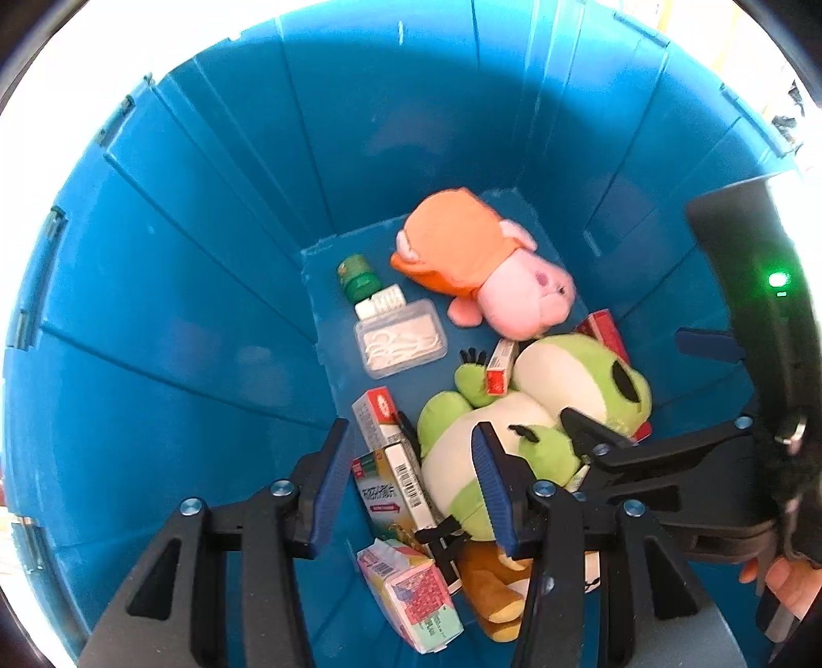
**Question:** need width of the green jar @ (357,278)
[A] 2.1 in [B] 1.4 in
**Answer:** [B] 1.4 in

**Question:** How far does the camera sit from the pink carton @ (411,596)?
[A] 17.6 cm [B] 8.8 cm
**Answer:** [A] 17.6 cm

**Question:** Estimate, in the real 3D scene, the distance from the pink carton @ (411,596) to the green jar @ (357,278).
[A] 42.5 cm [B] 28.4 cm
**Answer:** [B] 28.4 cm

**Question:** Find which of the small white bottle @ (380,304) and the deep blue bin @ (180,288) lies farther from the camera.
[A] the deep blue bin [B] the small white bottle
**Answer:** [B] the small white bottle

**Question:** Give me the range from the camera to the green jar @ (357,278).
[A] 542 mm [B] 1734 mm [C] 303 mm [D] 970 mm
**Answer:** [C] 303 mm

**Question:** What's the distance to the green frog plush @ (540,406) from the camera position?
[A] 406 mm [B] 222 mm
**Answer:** [B] 222 mm

